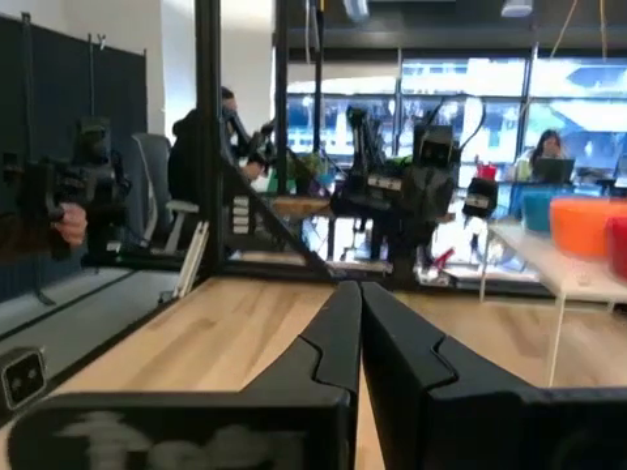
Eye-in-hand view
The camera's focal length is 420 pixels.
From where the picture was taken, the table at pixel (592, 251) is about 19.2 inches away.
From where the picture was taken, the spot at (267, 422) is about 1.3 inches away.
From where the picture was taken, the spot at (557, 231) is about 20.8 inches away.
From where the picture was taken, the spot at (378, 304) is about 3.6 inches away.
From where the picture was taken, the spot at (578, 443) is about 1.4 inches away.
